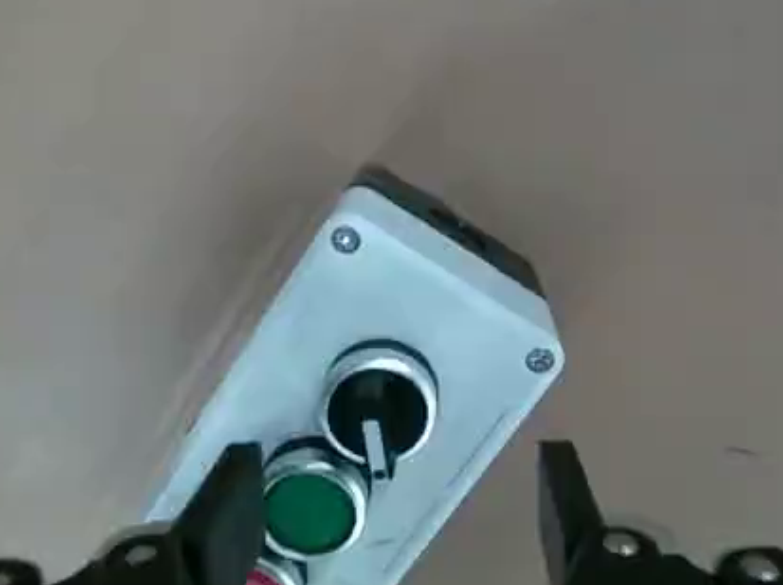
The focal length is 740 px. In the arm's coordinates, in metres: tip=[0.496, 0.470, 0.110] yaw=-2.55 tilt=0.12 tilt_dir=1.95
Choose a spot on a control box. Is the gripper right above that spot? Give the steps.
Control box: pixel (402, 351)
Spot straight below the gripper: (413, 414)
Offset right in the image ≈ -0.003 m
Offset up in the image ≈ 0.014 m
Image right, in the arm's axes = (cos(yaw), sin(yaw)) = (cos(-2.55), sin(-2.55)) = (-0.830, -0.558)
Image up, in the arm's axes = (-sin(yaw), cos(yaw)) = (0.558, -0.830)
Move = offset right · image right + offset up · image up = -0.003 · (-0.830, -0.558) + 0.014 · (0.558, -0.830) = (0.010, -0.010) m
New position = tip + move = (0.496, 0.470) + (0.010, -0.010) = (0.506, 0.460) m
Distance to move = √(0.010² + (-0.010)²) = 0.014 m
Lined up (within 0.02 m)? 0.014 < 0.02, so yes
